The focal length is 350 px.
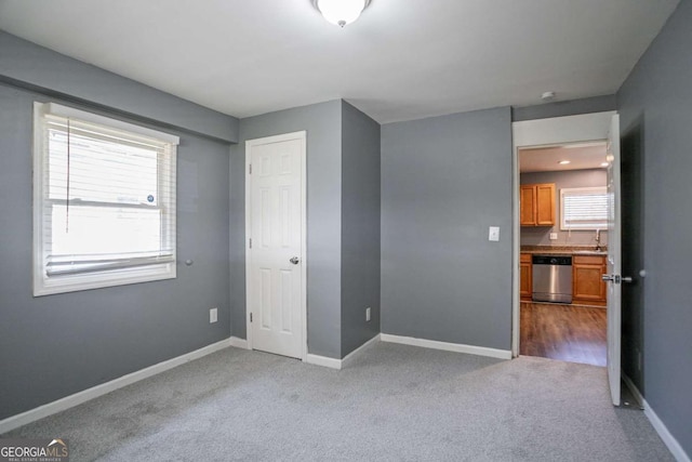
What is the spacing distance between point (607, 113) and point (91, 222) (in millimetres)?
4290

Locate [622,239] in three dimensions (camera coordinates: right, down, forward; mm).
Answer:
(2282, 71, 2891)

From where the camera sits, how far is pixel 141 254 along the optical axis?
2.91m

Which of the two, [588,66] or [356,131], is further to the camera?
[356,131]

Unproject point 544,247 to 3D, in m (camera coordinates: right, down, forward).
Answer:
(3.61, 0.29, 6.36)

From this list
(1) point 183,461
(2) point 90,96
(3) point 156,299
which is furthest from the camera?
(3) point 156,299

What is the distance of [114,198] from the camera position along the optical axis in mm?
2729

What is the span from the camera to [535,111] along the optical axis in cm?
331

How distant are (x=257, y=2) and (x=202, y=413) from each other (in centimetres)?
249

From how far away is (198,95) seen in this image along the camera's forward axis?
3031 millimetres

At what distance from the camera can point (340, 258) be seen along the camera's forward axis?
3.14 metres

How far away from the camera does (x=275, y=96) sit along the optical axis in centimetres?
308

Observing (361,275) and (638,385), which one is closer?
(638,385)

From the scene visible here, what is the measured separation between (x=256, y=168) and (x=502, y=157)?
7.94 feet

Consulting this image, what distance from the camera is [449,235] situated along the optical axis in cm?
361

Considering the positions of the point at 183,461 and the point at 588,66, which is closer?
the point at 183,461

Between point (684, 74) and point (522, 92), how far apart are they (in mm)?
1276

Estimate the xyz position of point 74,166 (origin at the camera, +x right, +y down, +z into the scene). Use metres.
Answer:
(-1.92, -0.46, 2.47)

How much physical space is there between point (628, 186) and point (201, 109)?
12.0 feet

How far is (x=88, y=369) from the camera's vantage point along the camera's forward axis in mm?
2510

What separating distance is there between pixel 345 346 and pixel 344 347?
22mm

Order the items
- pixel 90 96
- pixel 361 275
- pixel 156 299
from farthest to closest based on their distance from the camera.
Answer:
pixel 361 275, pixel 156 299, pixel 90 96

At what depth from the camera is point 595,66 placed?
2.49 metres
